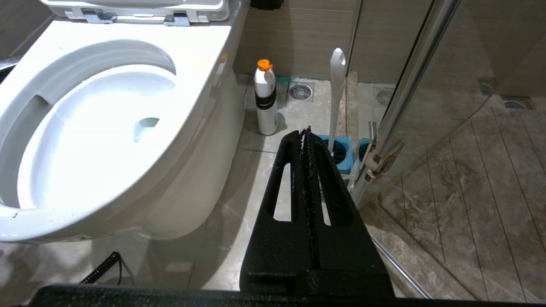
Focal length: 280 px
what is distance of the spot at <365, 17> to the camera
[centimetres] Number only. 78.6
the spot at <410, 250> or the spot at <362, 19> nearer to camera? spot at <410, 250>
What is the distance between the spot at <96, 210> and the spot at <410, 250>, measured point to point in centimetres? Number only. 65.9
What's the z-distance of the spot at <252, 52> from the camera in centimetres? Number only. 101.3
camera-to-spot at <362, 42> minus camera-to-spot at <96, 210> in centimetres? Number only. 49.1
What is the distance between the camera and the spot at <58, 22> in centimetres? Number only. 60.2
